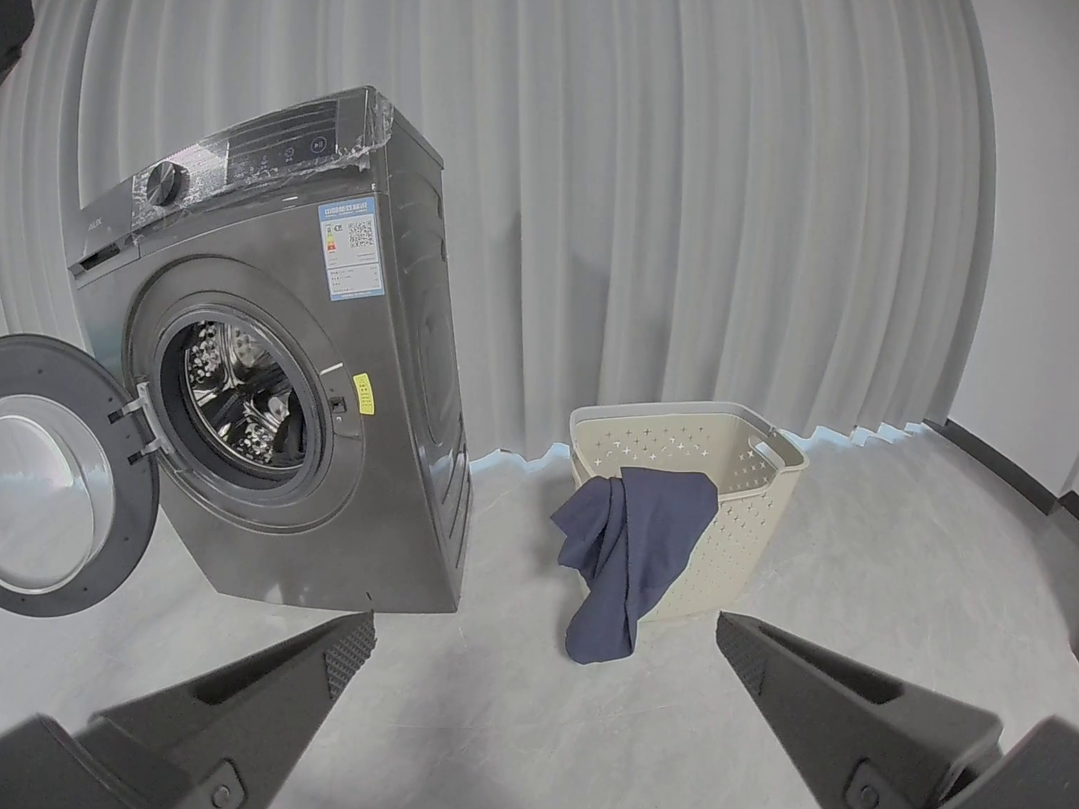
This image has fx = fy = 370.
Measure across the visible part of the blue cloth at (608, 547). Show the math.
Actual size ≈ 20.3 cm
Edge pixels: (553, 514), (669, 585)
Size in the image = √((669 − 553)² + (585 − 514)²) = 136 px
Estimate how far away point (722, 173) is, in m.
0.782
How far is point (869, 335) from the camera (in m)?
1.008
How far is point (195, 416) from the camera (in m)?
0.510
